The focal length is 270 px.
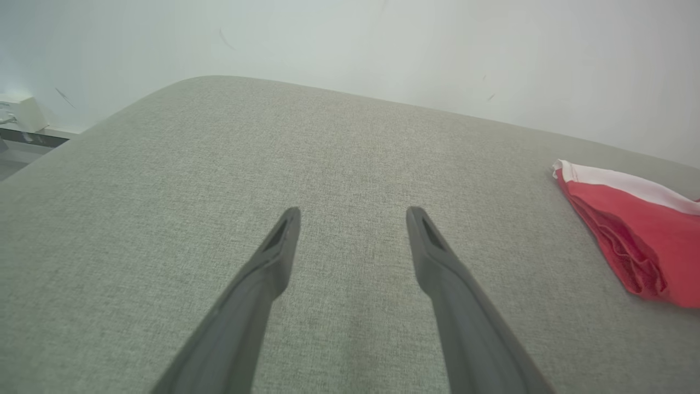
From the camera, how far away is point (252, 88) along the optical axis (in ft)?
1.277

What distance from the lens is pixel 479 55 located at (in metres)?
0.531

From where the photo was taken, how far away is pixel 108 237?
0.582 feet

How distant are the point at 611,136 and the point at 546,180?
21.11 inches

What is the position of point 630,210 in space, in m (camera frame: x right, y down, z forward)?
(0.233, 0.000, 0.212)

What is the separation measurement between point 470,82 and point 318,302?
0.587 m

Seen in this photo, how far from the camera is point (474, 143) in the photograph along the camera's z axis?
328 millimetres

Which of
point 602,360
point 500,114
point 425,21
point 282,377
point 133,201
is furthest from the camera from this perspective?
point 500,114

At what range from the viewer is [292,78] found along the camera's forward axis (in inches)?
23.22

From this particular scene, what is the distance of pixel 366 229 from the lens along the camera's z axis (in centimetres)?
20.3

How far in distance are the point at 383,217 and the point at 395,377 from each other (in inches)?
4.28

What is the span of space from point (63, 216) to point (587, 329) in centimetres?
37.7

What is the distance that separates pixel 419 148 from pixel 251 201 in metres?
0.185

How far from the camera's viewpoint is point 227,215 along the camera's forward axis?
19.9 centimetres

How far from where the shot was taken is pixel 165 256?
17.2cm

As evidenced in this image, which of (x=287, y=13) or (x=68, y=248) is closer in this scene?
(x=68, y=248)

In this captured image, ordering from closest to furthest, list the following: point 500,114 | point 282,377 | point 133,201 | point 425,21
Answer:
point 282,377 → point 133,201 → point 425,21 → point 500,114

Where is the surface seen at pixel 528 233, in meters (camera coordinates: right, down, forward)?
(0.147, 0.020, 0.219)

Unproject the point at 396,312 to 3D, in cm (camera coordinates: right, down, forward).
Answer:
(2.8, 6.4, 16.5)

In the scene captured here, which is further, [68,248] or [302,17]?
[302,17]

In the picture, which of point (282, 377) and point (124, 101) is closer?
point (282, 377)

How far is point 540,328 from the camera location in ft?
0.552

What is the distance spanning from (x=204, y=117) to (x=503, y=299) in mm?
340
